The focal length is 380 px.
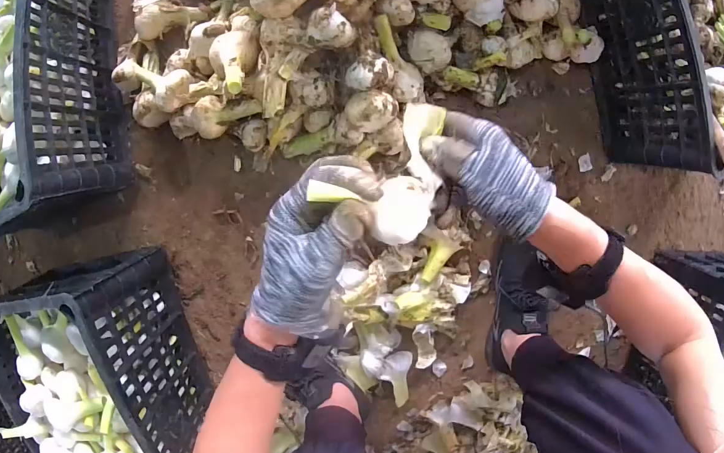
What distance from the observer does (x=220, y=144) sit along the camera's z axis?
48.9 centimetres

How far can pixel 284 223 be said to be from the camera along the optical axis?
0.26 m

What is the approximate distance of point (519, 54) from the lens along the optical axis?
1.417 feet

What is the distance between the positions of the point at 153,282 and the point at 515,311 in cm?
51.6

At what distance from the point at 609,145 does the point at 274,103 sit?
495 mm

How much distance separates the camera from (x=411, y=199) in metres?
0.25

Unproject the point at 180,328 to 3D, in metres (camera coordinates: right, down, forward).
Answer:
(-0.285, 0.159, 0.530)

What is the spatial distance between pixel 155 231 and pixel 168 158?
0.373ft

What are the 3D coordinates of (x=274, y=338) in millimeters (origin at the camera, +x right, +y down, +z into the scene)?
(-71, 90, 293)

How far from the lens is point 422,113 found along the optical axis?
0.29m

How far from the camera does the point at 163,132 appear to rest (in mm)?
487

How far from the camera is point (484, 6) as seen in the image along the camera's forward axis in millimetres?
373

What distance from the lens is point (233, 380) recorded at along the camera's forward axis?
0.950 ft

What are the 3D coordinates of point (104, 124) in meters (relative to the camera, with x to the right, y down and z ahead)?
(-0.376, -0.147, 0.446)

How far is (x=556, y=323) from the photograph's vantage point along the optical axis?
58.1 centimetres
